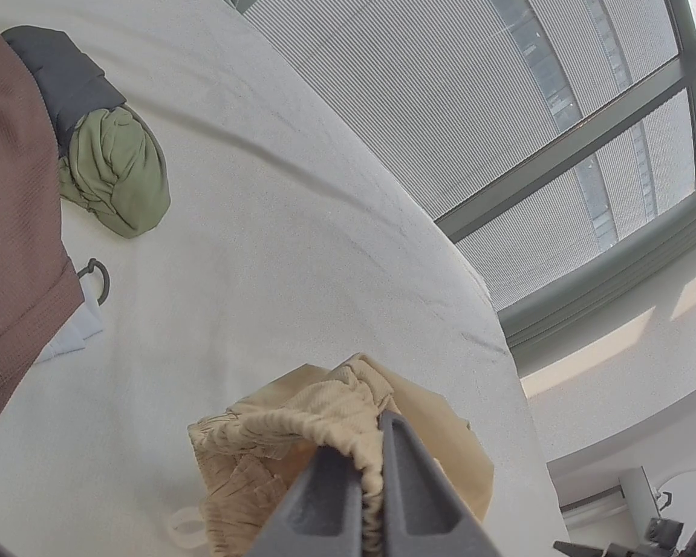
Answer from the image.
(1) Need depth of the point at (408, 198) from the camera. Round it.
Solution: 1.21 meters
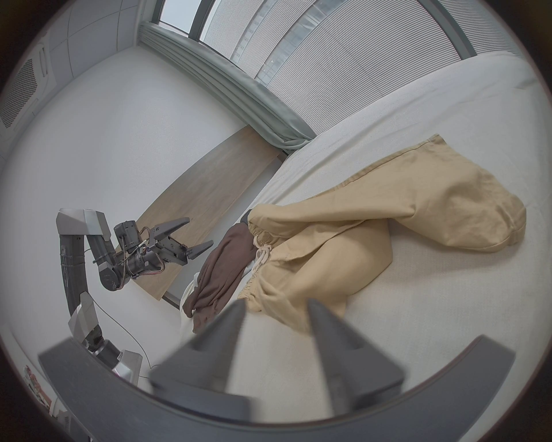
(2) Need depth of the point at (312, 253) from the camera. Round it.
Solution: 0.16 meters
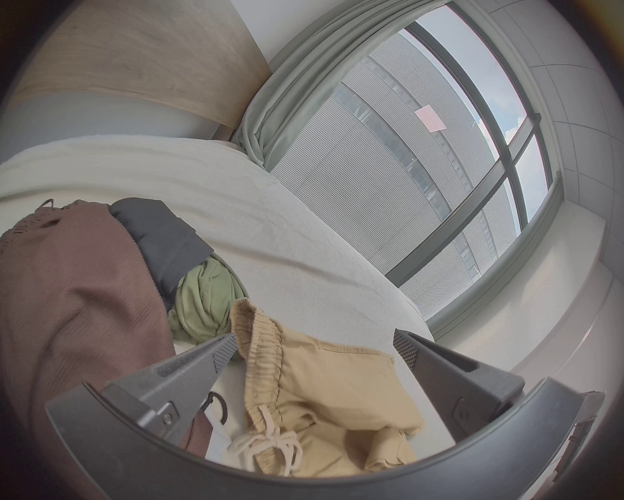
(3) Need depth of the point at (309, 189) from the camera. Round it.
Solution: 1.11 meters
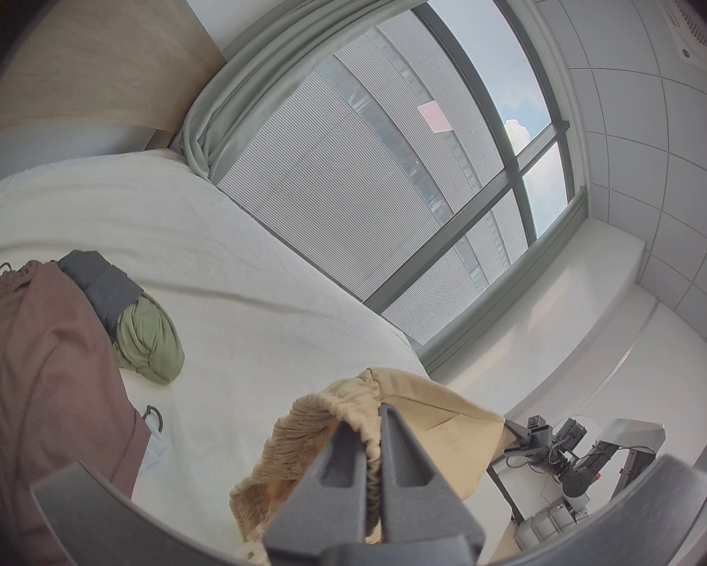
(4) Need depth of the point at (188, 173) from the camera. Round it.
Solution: 0.74 meters
